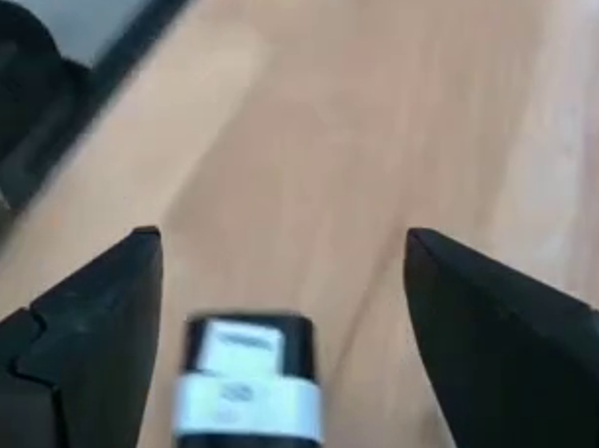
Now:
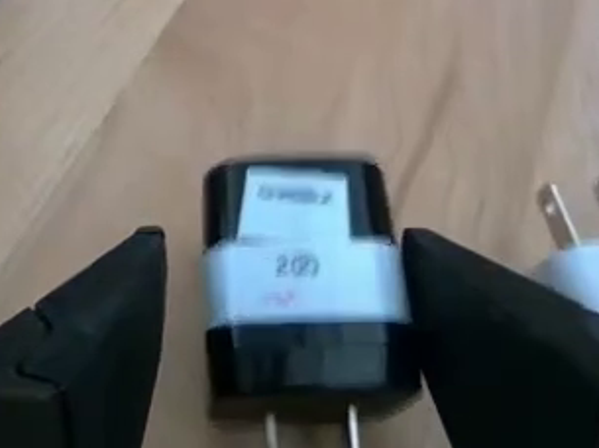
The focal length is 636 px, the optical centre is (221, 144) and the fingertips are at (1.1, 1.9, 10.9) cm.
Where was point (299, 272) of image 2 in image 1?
[240, 399]
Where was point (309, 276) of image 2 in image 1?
[247, 401]
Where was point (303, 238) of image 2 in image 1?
[246, 374]
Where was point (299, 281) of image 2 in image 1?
[239, 405]
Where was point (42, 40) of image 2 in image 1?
[81, 213]
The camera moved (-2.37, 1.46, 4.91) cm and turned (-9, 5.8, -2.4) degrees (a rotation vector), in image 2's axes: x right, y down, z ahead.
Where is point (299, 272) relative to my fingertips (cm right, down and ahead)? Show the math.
Same point in image 1: (240, 399)
Lens distortion: small
Corrected for the turn = (240, 399) rotated by (9, -5.8, 2.4) degrees = (168, 289)
Shift in x = 168 - 299 = -131 px
Pixels from centre = 168 - 221 = -53 px
Depth = (focal length × move right - pixels from centre × move ahead) / shift = (636 × (-2.37) - (-53) × 4.91) / (-131) = (-1507.32 - (-260.23)) / (-131) = -1247.09 / (-131) = 9.5 cm
Right of the camera = (x - centre x) × depth / focal length = (299 - 221) × 9.5 / 636 = 1.2 cm
Down from the camera = (y - centre y) × depth / focal length = (272 - 144) × 9.5 / 636 = 1.9 cm
From the fingertips = (right, down, depth) - fingertips = (1.2, 1.9, 9.5) - (1.1, 1.9, 10.9) = (0.1, 0.0, -1.4) cm
Would the fingertips close on that exact spot? yes
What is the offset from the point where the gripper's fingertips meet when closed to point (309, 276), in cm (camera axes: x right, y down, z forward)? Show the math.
Same point in image 1: (247, 401)
Lens distortion: small
Corrected for the turn = (247, 401) rotated by (9, -5.8, 2.4) degrees = (174, 291)
Shift in x = 174 - 309 = -135 px
Pixels from centre = 174 - 221 = -47 px
Depth = (focal length × move right - pixels from centre × move ahead) / shift = (636 × (-2.37) - (-47) × 4.91) / (-135) = (-1507.32 - (-230.77)) / (-135) = -1276.55 / (-135) = 9.5 cm
Right of the camera = (x - centre x) × depth / focal length = (309 - 221) × 9.5 / 636 = 1.3 cm
Down from the camera = (y - centre y) × depth / focal length = (276 - 144) × 9.5 / 636 = 2.0 cm
From the fingertips = (right, down, depth) - fingertips = (1.3, 2.0, 9.5) - (1.1, 1.9, 10.9) = (0.2, 0.1, -1.4) cm
Would the fingertips close on that exact spot? yes
